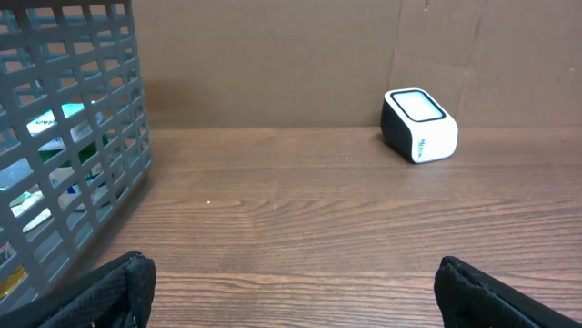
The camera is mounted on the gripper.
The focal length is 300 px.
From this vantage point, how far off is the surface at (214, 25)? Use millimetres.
550 mm
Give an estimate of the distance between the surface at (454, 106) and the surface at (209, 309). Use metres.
0.580 m
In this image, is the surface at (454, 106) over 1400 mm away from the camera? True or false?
false
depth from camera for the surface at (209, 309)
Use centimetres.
26.7 cm
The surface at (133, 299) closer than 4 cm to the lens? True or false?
false
